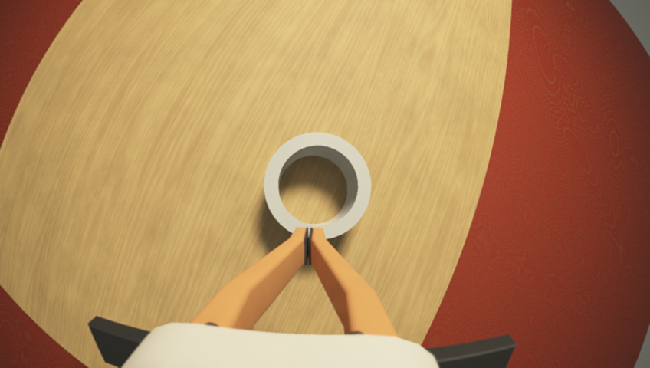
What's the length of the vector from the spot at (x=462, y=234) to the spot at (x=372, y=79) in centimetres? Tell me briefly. Close to 22.8 centimetres.
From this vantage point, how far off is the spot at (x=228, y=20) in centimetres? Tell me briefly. I'd say 32.4 centimetres.
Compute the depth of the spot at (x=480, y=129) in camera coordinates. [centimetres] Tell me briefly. The camera is 35.8 centimetres from the spot at (x=480, y=129).
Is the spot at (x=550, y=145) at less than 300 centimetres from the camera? Yes
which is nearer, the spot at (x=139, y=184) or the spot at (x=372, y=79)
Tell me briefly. That would be the spot at (x=139, y=184).
